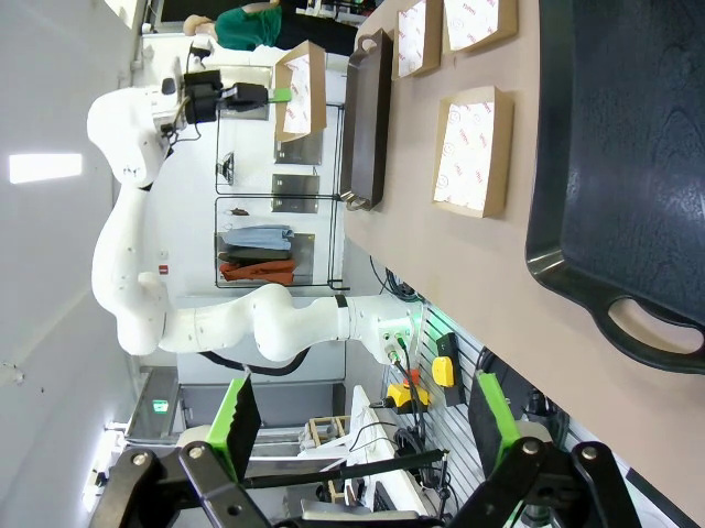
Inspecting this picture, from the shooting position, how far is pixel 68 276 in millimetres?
2539

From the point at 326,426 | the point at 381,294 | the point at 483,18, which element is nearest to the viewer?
the point at 483,18

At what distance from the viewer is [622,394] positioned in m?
0.25

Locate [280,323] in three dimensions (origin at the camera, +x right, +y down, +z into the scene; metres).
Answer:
(-0.178, 0.117, 0.906)

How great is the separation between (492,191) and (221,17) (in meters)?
2.66

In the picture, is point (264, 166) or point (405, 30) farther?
point (264, 166)

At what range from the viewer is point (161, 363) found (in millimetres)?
4283

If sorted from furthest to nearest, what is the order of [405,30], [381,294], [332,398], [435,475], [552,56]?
[332,398]
[381,294]
[435,475]
[405,30]
[552,56]

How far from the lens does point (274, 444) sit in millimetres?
3739

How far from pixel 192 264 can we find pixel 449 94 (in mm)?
4042

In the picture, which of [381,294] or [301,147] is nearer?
[381,294]

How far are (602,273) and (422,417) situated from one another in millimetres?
703

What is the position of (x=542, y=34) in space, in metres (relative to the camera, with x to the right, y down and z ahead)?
(0.164, -0.212, 0.284)

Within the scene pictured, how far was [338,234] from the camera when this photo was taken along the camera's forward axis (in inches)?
171.69

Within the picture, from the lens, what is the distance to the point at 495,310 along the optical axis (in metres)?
0.43

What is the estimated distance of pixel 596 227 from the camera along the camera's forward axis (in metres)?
0.28

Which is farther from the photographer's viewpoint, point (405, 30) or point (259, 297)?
point (259, 297)

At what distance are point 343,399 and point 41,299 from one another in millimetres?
3493

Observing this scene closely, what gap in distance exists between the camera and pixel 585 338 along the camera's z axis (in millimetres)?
298

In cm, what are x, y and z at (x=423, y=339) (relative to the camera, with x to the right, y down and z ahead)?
(15.6, 15.7, 93.0)

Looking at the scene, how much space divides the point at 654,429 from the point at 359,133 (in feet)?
2.78

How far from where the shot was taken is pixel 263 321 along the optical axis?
0.92 m

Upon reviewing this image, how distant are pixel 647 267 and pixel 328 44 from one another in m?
2.87
